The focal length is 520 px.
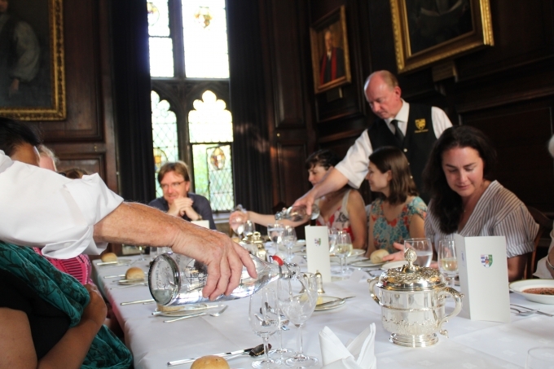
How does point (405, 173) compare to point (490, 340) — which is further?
point (405, 173)

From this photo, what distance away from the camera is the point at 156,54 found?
7.50m

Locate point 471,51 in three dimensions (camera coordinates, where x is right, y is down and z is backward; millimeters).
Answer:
(1562, -1067, -4191)

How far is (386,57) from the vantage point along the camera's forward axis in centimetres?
539

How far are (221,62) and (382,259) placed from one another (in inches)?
234

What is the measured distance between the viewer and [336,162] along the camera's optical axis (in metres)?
4.34

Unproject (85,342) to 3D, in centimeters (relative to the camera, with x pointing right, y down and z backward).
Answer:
(-51, 42, -138)

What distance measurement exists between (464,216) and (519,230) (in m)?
0.36

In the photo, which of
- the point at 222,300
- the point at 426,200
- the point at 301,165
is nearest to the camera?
the point at 222,300

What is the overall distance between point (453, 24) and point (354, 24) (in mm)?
1655

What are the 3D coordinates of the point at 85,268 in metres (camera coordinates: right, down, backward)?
(-0.90, 0.40, -2.46)

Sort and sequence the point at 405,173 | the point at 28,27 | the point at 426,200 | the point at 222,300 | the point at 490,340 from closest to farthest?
the point at 490,340 < the point at 222,300 < the point at 405,173 < the point at 426,200 < the point at 28,27

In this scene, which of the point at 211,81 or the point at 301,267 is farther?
the point at 211,81

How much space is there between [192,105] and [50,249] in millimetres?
6833

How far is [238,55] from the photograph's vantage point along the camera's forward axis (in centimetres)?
675

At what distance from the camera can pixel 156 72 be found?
7516 mm

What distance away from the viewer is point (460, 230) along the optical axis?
2.45 meters

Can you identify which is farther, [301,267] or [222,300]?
[301,267]

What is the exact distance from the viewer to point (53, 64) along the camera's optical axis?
226 inches

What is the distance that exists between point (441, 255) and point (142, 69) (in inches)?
209

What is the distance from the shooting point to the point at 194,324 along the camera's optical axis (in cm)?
156

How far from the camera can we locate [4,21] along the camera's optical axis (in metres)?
5.62

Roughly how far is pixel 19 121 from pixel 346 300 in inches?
46.4
